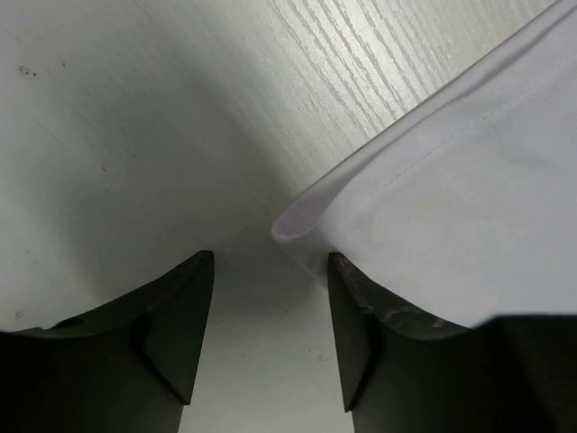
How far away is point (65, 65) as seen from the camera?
117 mm

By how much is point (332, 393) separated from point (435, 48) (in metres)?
0.17

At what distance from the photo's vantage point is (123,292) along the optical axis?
0.15 metres

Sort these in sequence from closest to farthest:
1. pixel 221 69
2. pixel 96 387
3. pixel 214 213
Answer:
pixel 96 387 < pixel 221 69 < pixel 214 213

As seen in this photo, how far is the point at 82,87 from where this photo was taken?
0.12 meters

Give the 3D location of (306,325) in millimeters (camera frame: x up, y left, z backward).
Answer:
(-50, -12, -170)

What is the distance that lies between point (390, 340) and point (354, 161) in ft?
0.28

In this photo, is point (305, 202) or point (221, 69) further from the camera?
point (305, 202)

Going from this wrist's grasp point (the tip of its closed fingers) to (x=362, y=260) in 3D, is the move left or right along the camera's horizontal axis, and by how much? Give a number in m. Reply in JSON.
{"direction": "right", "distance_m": 0.041}

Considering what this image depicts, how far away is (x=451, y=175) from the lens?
0.469 feet

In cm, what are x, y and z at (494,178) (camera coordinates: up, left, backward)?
(1.7, -8.8, -14.5)

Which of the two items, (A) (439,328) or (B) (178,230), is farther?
(B) (178,230)

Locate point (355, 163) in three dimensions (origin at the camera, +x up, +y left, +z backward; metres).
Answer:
(0.022, -0.029, -0.138)

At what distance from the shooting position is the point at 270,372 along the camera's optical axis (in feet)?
0.59

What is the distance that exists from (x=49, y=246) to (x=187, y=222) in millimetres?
58

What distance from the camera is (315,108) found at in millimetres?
129

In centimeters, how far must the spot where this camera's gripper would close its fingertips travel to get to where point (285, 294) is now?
2.2

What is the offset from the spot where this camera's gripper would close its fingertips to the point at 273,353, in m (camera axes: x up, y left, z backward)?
(-0.050, -0.001, -0.027)

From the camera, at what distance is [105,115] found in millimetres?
124

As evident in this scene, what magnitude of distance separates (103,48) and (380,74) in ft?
0.31

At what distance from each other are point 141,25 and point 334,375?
0.18 meters

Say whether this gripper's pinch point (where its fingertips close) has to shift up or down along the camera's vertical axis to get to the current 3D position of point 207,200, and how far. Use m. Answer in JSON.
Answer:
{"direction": "up", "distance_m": 0.024}

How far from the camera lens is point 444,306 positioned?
171 mm

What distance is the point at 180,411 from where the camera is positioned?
10.8 centimetres

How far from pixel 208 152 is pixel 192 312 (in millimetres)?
58

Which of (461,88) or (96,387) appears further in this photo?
(461,88)

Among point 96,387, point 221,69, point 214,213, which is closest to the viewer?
point 96,387
